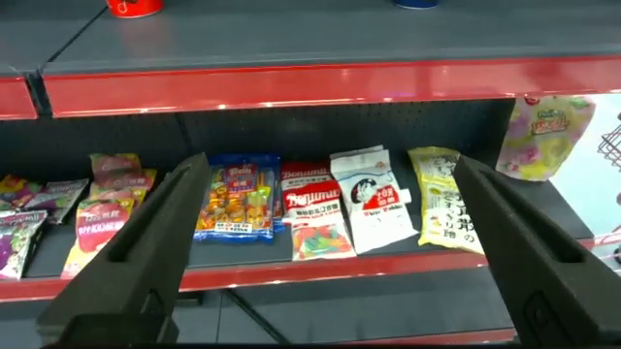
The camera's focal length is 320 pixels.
### Where in the image can you see any snack bags? Answer in JSON.
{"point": [238, 198]}

### Say whether pixel [383, 128] is located less than 1 m from the camera that shot this. Answer in JSON.
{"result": true}

